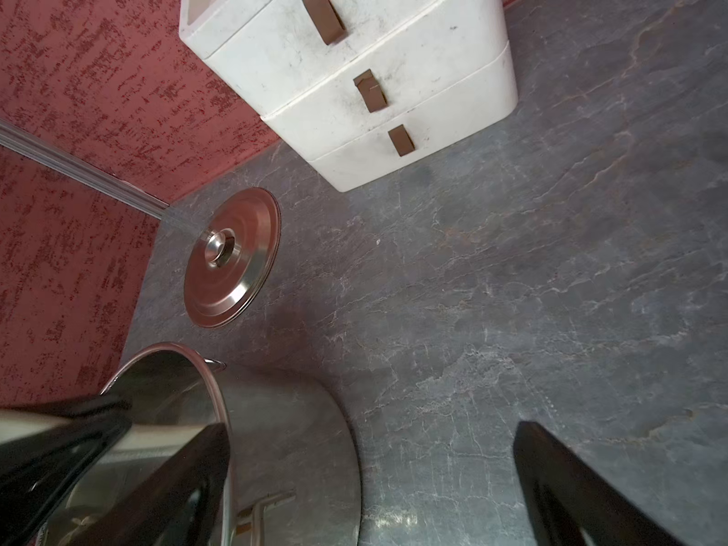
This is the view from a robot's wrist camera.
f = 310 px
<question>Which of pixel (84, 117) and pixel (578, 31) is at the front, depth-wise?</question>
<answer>Pixel (578, 31).</answer>
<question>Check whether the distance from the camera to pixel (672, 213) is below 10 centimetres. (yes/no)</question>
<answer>No.</answer>
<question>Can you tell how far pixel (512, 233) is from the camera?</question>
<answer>Around 31.8 centimetres.</answer>
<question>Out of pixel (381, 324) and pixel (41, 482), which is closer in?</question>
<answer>Pixel (41, 482).</answer>
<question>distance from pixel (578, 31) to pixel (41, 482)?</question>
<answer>Around 57.9 centimetres.</answer>
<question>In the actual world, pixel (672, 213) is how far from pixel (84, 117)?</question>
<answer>Around 92.1 centimetres.</answer>
